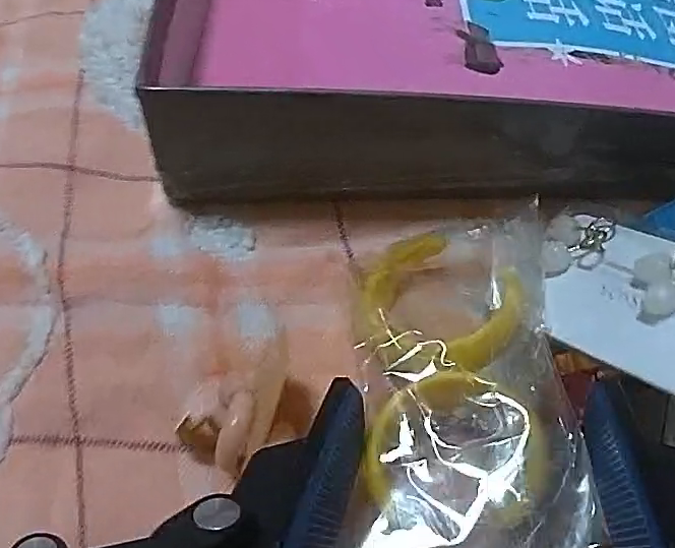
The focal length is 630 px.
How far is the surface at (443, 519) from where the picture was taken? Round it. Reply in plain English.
Maybe 4 inches.
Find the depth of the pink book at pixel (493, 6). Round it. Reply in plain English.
Estimated at 8 inches.
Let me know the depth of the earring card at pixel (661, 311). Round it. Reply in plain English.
Maybe 5 inches.
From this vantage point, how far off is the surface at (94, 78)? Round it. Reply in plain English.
Estimated at 8 inches.
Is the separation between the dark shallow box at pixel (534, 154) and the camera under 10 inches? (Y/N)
Y.
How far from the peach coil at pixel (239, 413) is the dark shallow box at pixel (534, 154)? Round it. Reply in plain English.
Estimated: 4 inches.
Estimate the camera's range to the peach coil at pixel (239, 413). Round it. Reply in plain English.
Maybe 5 inches.
